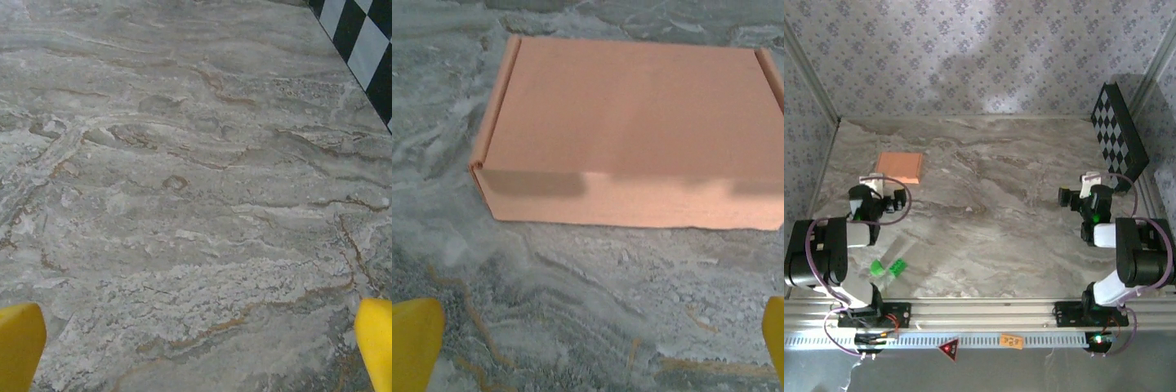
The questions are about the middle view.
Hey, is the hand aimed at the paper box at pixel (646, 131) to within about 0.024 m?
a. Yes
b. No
b.
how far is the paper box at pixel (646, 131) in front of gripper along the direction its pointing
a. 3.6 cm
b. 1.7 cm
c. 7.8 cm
c.
